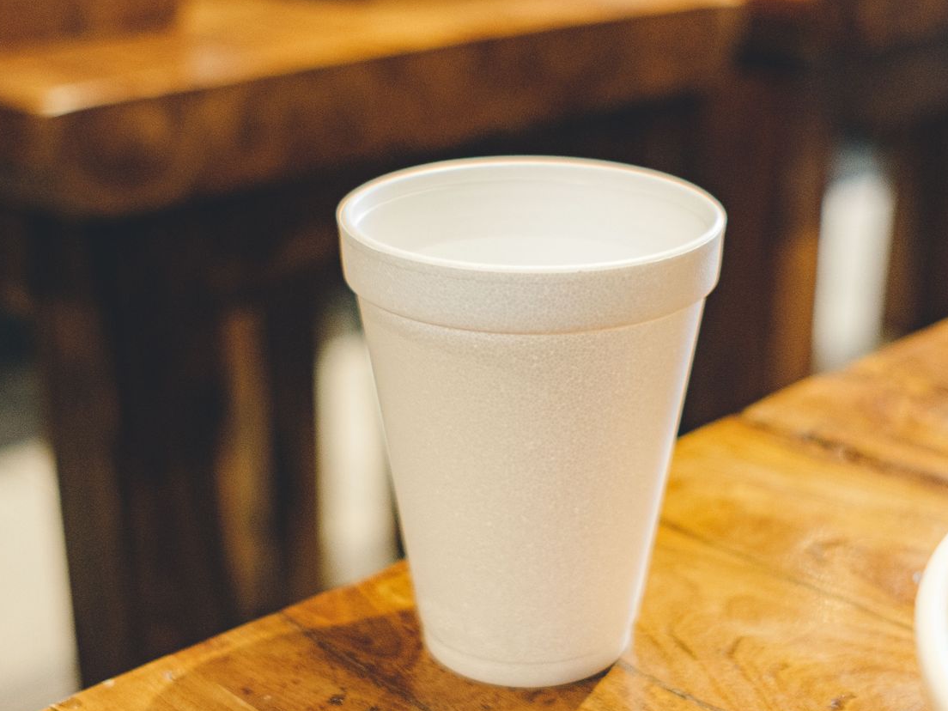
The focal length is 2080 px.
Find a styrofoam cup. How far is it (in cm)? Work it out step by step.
Position in the image: (529, 394)
Opposite edges: (524, 683), (534, 157)
Size in pixels = sqrt((534 - 524)**2 + (683 - 157)**2) = 526 px
Real size ~ 11.5 cm
Distance from the camera = focal length * real size / size in pixels = 2080 * 11.5 / 526 = 45.5 cm
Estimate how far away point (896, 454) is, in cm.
54.7
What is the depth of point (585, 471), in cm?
45.2
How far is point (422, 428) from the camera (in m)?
0.453
